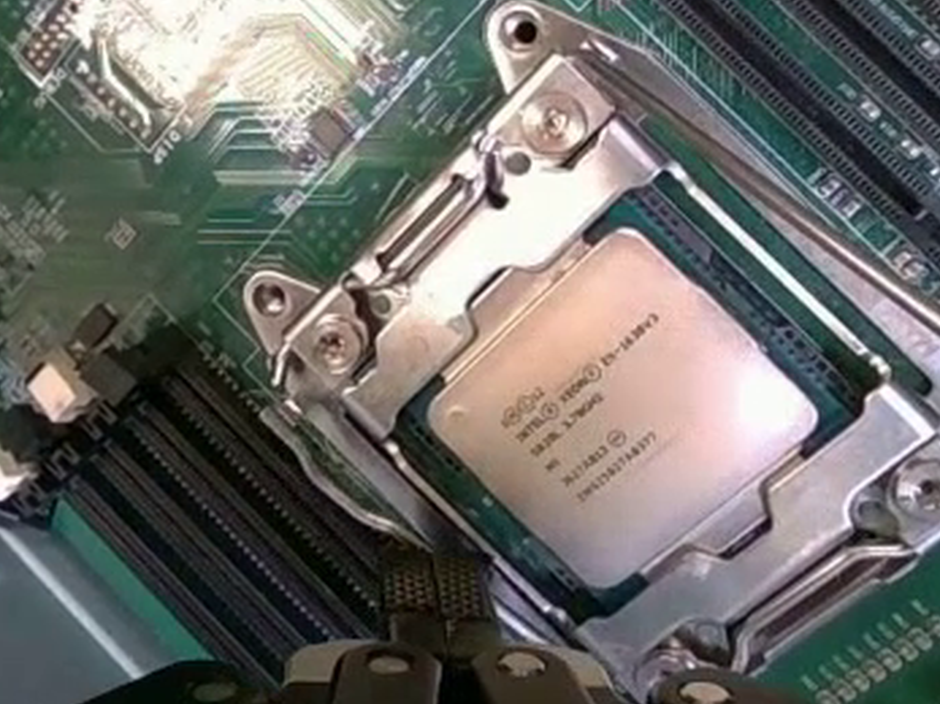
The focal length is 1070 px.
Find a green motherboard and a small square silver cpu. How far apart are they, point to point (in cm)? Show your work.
Green motherboard: at (207, 20), depth ≈ 16.3 cm
Small square silver cpu: at (624, 410), depth ≈ 14.7 cm
Difference in the image plane ≈ 8.3 cm
Depth difference = 16.3 − 14.7 = 1.6 cm
Distance = √(difference in the image plane² + depth difference²) = √(8.3² + 1.6²) = 8.5 cm
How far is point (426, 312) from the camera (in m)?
0.154
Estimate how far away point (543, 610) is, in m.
0.160
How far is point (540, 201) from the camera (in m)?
0.146
